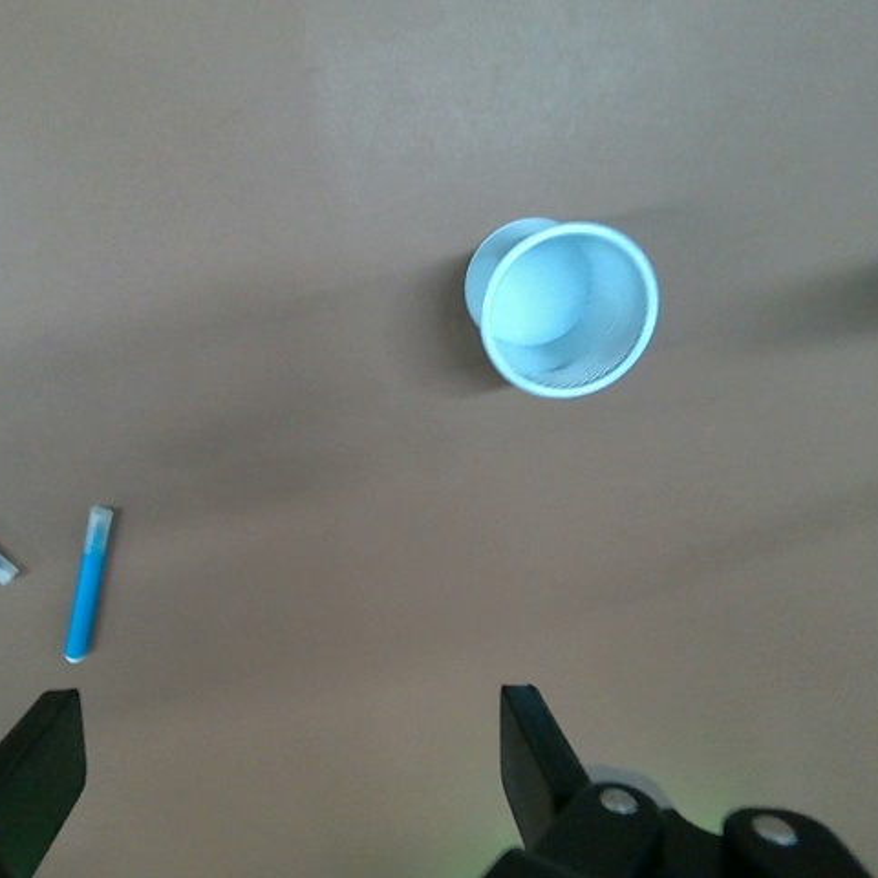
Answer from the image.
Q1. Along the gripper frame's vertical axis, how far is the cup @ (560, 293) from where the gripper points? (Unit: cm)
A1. up: 11.9

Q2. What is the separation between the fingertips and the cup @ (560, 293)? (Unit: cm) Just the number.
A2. 35.1

